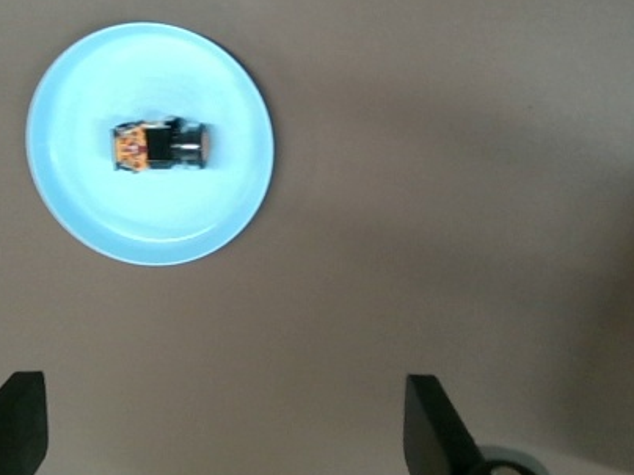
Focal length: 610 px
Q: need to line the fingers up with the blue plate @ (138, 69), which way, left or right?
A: Left
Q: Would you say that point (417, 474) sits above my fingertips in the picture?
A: No
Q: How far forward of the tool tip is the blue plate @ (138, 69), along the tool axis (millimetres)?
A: 298 mm
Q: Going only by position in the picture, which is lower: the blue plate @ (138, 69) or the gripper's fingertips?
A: The gripper's fingertips
